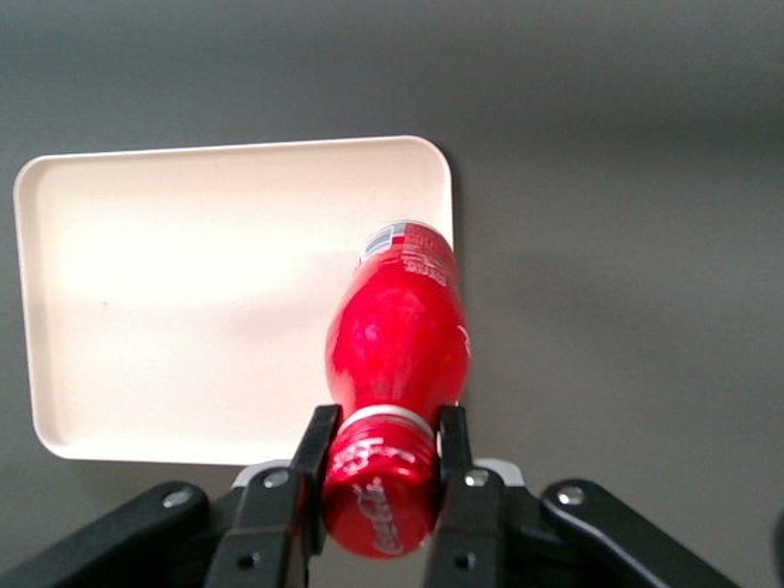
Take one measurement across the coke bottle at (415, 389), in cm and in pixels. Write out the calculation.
Physical size ≈ 3.8 cm
Endpoints: (330, 389), (461, 390)
Apparent size = √((461 − 330)² + (390 − 389)²) = 131 px
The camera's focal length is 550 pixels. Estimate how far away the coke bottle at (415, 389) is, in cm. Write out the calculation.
Depth = focal length × physical size ÷ apparent size = 550 × 3.8 ÷ 131 = 16.0 cm
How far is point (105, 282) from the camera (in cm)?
45.7
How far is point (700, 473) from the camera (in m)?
0.41
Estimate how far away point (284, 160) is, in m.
0.43
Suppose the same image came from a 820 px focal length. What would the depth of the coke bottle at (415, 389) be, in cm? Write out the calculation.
Depth = focal length × physical size ÷ apparent size = 820 × 3.8 ÷ 131 = 23.8 cm
